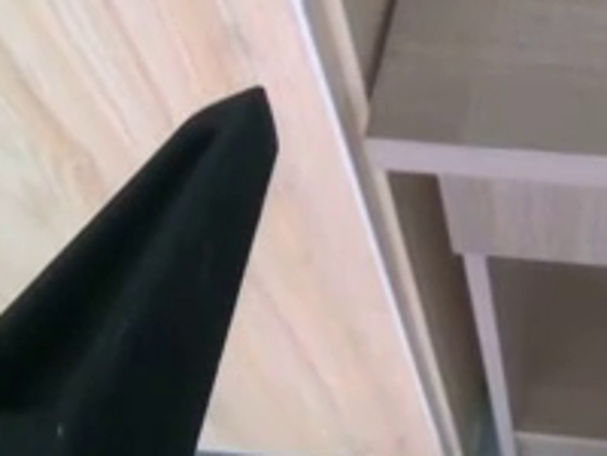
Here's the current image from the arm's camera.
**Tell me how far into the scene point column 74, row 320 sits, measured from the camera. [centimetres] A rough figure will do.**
Depth: 10 cm.

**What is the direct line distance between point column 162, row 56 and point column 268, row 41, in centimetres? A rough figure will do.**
I'd say 6 cm.

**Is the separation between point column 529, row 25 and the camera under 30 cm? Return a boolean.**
False

